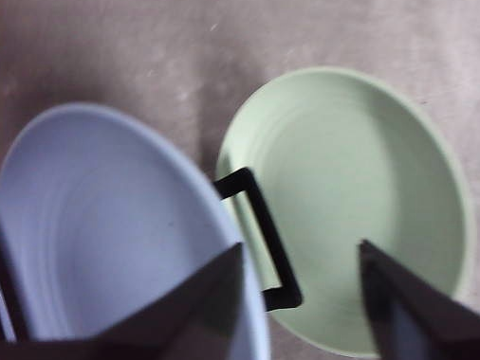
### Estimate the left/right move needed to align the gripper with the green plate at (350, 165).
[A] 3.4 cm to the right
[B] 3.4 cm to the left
[A]

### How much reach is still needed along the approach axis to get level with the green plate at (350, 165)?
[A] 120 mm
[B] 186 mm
[B]

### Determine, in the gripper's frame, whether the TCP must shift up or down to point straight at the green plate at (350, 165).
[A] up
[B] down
[B]

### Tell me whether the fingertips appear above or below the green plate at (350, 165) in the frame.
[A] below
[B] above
[A]

